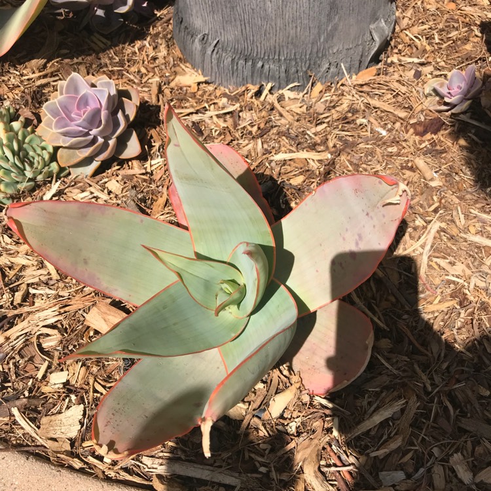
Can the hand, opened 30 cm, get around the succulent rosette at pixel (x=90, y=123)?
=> yes
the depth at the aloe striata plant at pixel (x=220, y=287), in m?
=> 0.706 m
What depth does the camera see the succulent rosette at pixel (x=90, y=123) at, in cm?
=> 88.9 cm
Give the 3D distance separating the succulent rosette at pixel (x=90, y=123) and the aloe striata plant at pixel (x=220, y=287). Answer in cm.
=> 32.2 cm
